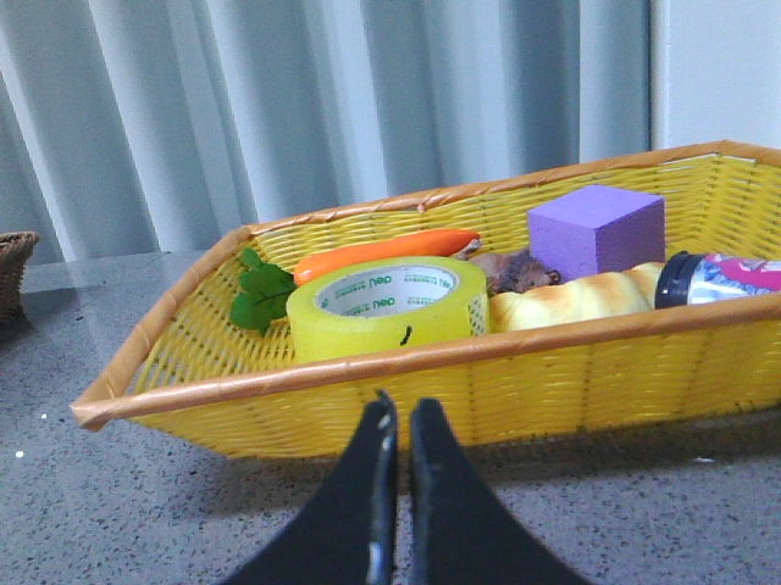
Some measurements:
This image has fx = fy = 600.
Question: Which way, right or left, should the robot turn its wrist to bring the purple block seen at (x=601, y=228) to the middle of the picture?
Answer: right

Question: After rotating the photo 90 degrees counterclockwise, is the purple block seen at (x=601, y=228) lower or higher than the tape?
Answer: higher

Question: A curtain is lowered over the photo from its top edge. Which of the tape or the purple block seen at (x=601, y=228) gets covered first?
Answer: the purple block

